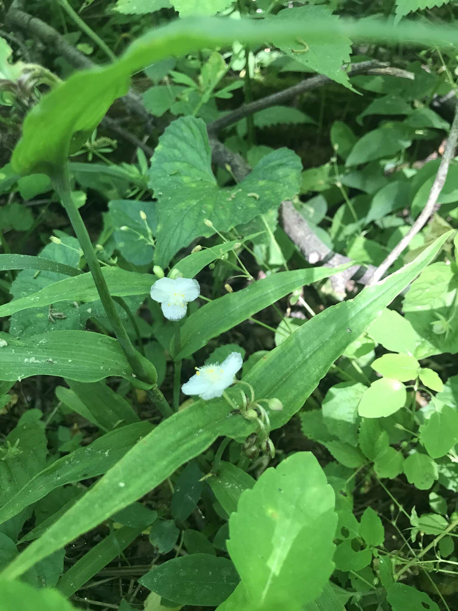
1. gripper aperture needed for the round green leaf located at (382, 398)? In centimetres, please. Format: JSON
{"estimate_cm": 1.8}
2. Could you estimate how far the white flower located at (213, 377) is from the camera? In centimetres, please. Format: JSON
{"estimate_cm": 18.3}
3. Give me a length estimate for the white flower located at (213, 377). In centimetres, please. Format: JSON
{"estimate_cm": 2.5}
4. What's your best estimate of how long the round green leaf located at (382, 398) is? In centimetres, please. Format: JSON
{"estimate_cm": 2.6}
